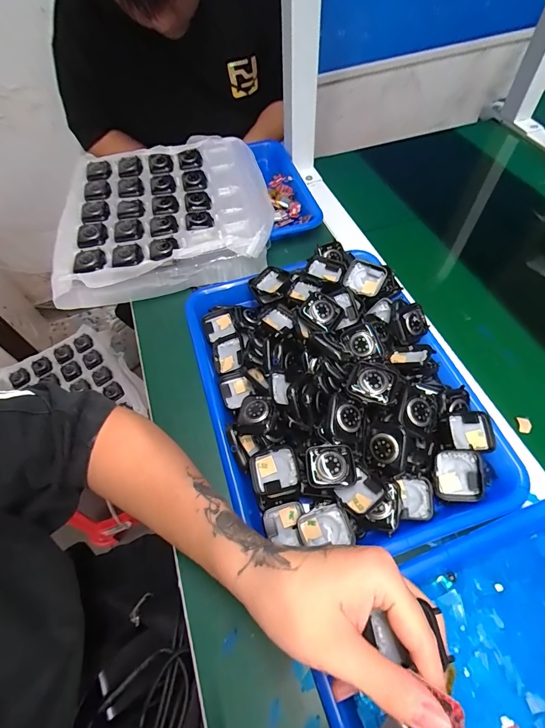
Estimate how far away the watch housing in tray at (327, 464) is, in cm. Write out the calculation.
Opposite edges: (306, 467), (355, 467)
True size: about 4.2 cm
Size in pixels = 355 - 306 = 49 px
Focal length: about 360 px
Distance = focal length * true size / size in pixels = 360 * 4.2 / 49 = 30.9 cm
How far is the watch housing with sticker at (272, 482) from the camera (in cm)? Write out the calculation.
Opposite edges: (270, 449), (288, 498)
True size: about 4.6 cm
Size in pixels = sqrt((288 - 270)^2 + (498 - 449)^2) = 52 px
Distance = focal length * true size / size in pixels = 360 * 4.6 / 52 = 31.8 cm
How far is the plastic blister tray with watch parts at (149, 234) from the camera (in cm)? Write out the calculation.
Opposite edges: (54, 247), (273, 208)
True size: about 33.7 cm
Size in pixels = sqrt((273 - 54)^2 + (247 - 208)^2) = 222 px
Distance = focal length * true size / size in pixels = 360 * 33.7 / 222 = 54.6 cm
